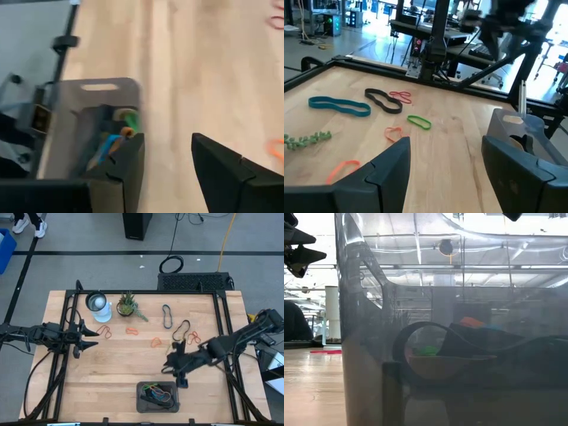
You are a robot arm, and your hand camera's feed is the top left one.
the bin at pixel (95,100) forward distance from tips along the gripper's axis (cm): 22.1
